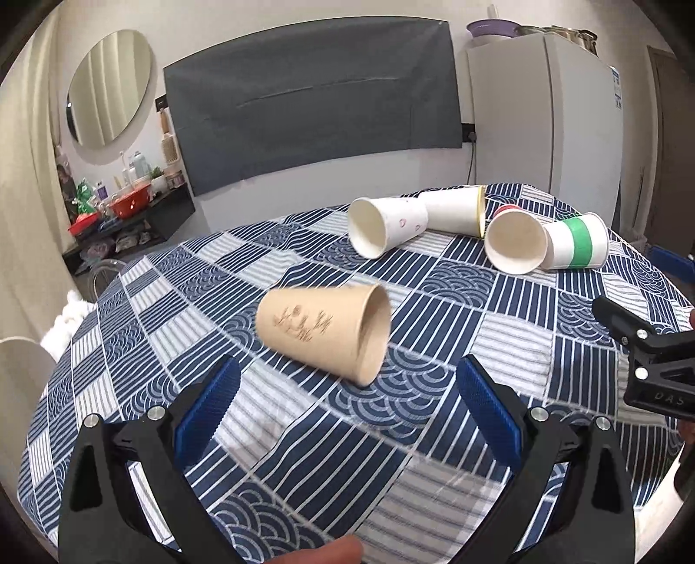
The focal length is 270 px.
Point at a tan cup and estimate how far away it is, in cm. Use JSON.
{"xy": [324, 332], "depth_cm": 15.8}
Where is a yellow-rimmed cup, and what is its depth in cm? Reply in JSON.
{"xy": [456, 213], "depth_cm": 31.3}
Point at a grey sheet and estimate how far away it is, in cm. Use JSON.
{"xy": [313, 100], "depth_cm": 79.8}
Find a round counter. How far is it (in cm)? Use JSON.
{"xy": [435, 434], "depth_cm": 14.3}
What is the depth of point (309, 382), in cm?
19.2
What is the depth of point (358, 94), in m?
0.80
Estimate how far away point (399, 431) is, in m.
0.15
